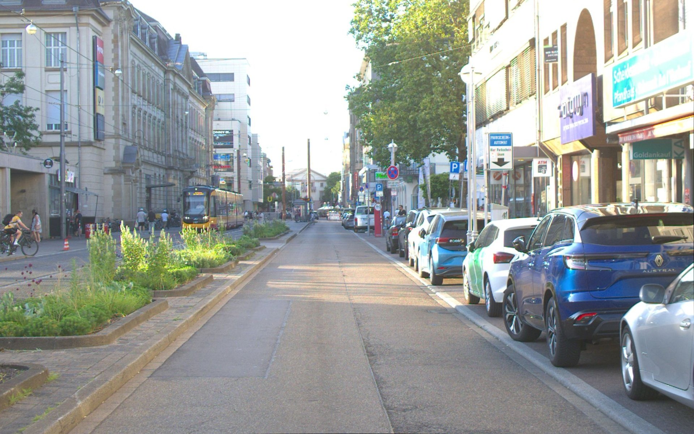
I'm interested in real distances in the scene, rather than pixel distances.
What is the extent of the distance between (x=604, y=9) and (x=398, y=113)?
131 feet

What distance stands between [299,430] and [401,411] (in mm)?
1197

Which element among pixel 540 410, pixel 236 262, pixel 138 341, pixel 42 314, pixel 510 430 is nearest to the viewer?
pixel 510 430

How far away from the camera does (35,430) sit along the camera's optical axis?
8.37 m

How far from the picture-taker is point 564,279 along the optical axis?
12322 mm

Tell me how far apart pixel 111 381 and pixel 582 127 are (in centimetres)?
2331

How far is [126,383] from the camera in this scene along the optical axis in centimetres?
1096

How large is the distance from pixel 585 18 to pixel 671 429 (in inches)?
994

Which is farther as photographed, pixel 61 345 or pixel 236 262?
pixel 236 262

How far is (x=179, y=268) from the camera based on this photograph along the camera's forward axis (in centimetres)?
2405

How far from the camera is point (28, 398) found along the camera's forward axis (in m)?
9.57

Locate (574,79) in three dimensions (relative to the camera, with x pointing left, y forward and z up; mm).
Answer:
(-6543, 35178, 3745)

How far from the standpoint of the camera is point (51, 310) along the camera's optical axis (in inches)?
591

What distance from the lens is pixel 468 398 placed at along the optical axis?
1056 cm

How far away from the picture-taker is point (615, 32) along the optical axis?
29.7 metres

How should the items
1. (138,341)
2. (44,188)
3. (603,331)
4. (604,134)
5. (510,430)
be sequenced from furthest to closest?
(44,188), (604,134), (138,341), (603,331), (510,430)

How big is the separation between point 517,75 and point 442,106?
22801 millimetres

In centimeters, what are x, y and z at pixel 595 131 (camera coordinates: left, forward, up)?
(-622, 3070, 201)

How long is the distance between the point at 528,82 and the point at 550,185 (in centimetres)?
364

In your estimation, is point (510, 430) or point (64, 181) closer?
point (510, 430)

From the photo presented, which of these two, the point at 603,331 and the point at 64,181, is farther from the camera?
the point at 64,181

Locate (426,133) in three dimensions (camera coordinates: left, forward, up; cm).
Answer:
(-457, 6929, 438)

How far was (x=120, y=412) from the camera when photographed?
385 inches
